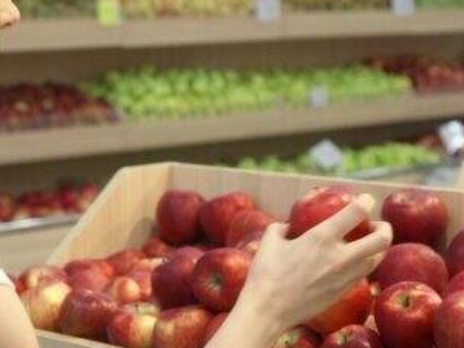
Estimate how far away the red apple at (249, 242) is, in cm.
188.2
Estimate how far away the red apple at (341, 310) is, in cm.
163.9
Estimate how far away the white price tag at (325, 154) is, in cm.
499.2
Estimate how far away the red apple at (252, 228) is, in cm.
203.5
